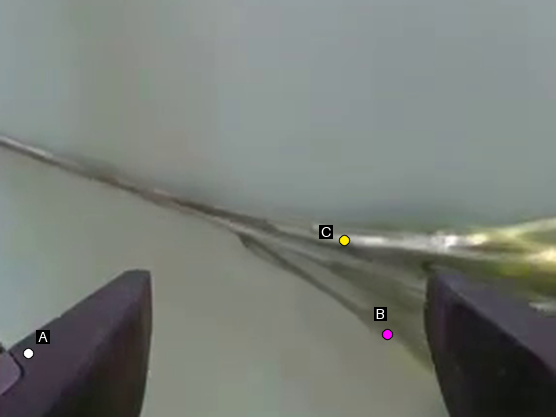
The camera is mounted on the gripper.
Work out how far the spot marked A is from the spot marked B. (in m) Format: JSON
{"estimate_m": 0.226}
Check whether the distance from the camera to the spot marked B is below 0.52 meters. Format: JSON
{"estimate": true}
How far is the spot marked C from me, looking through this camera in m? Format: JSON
{"estimate_m": 0.276}
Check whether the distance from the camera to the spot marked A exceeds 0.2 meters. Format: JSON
{"estimate": false}
